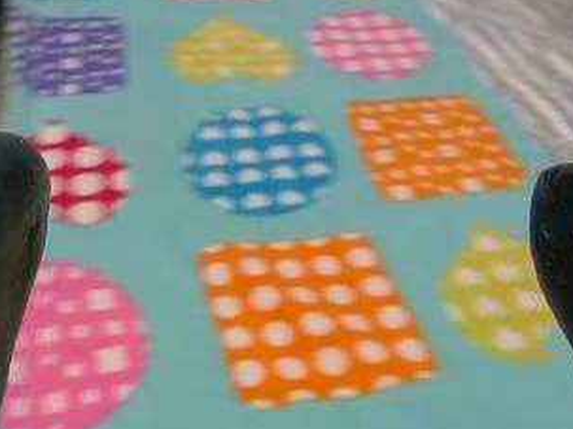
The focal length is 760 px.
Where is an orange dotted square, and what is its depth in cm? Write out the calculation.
Location: (312, 318)
Edges: (220, 339), (397, 291)
Span in the image = sqrt((397 - 220)^2 + (339 - 291)^2) = 183 px
True span: about 13.6 cm
Distance = focal length * true span / span in the image = 760 * 13.6 / 183 = 56.5 cm
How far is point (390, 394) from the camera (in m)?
0.48
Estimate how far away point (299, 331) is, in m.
0.52
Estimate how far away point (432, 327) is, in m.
0.53
